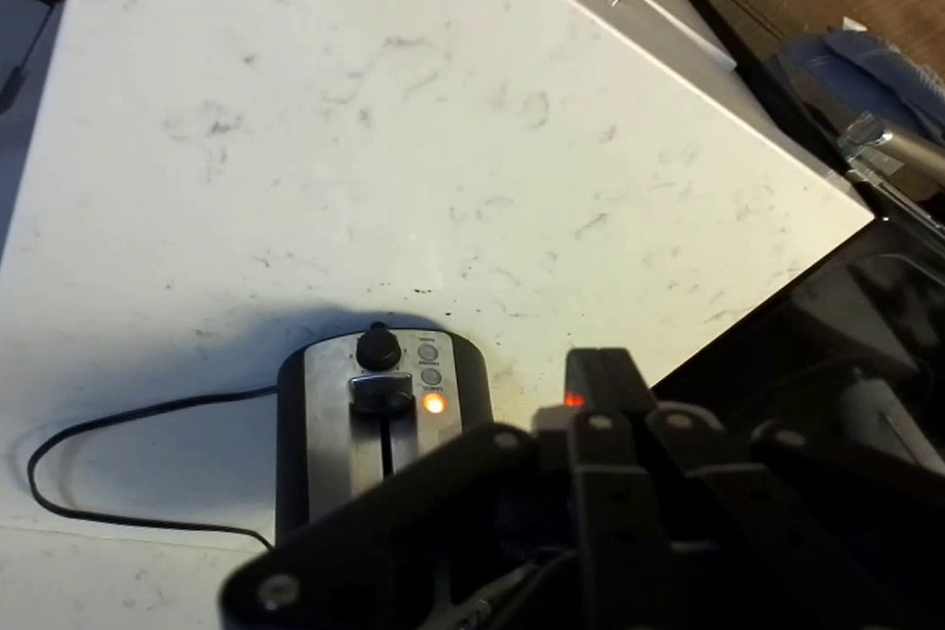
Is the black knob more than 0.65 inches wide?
yes

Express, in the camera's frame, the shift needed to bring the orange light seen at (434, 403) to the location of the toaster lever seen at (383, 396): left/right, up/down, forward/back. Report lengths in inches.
left 1.3 inches / up 0.2 inches / forward 0.0 inches

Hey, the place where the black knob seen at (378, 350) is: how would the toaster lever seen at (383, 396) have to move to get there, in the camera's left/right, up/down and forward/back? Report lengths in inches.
left 0.1 inches / up 1.1 inches / forward 0.1 inches

